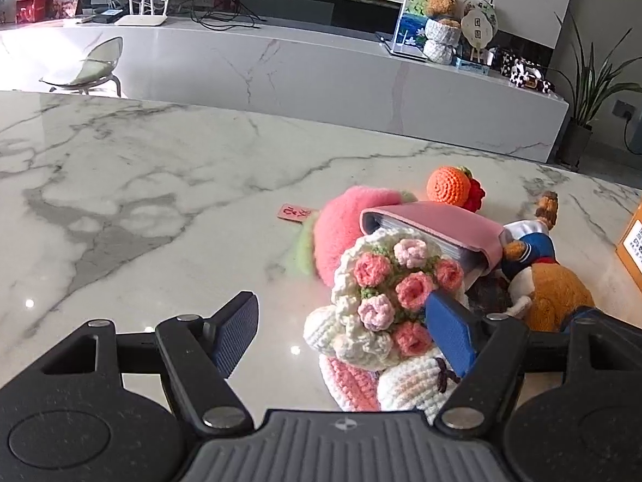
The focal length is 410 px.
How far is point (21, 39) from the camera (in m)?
1.199
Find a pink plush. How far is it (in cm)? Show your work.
Position in the image: (343, 220)
Endpoints: (314, 260), (381, 187)
Size in pixels = √((381 - 314)² + (260 - 187)²) = 99 px
Physical size ≈ 6.6 cm
Distance = focal length · physical size / size in pixels = 410 · 6.6 / 99 = 27.3 cm
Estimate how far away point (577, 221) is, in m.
0.438
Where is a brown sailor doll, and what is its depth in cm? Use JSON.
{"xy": [545, 275], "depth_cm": 23.7}
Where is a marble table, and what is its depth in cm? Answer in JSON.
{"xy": [71, 176], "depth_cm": 32.0}
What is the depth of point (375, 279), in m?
0.174
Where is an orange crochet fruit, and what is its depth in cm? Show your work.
Position in the image: (449, 183)
Endpoints: (428, 179), (485, 194)
Size in pixels = √((485 - 428)² + (194 - 179)²) = 59 px
Physical size ≈ 5.8 cm
Distance = focal length · physical size / size in pixels = 410 · 5.8 / 59 = 40.3 cm
